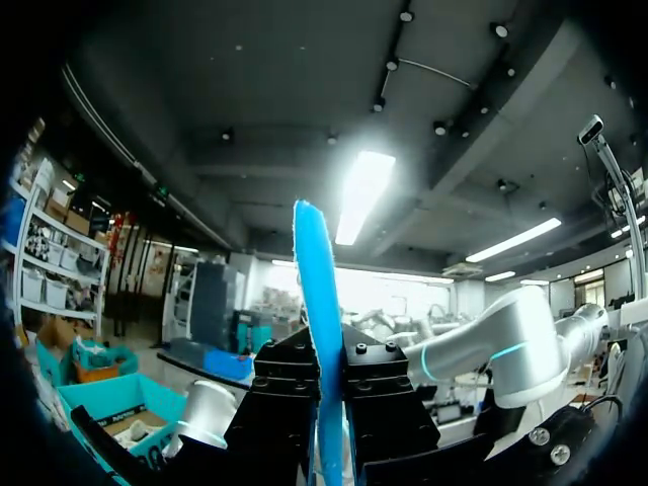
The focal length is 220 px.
- How far off is the insole at 316,304 from point 484,229?
A: 3.5ft B: 6.6ft C: 12.6ft D: 24.0ft
- C
- How far off is point 238,200 from point 304,155?
A: 8.4ft B: 12.2ft C: 5.7ft
- C
- How far off is point 214,341 from point 420,210?
A: 9.1ft B: 5.3ft
- A
- How far off is point 339,138 from point 180,182?
A: 4.3ft B: 7.0ft
- B
- Relative to the camera, is point 180,182 farther off than the insole at 316,304?
A: No B: Yes
- B
- Is the gap between the camera and point 339,138 smaller than 10ft?
A: No B: Yes
- B
- Need depth of point 214,341 from the camera.
A: 1.5ft B: 4.8ft C: 3.2ft D: 2.2ft
- B
- is point 238,200 nearer to camera compared to point 304,155
A: No B: Yes
- A
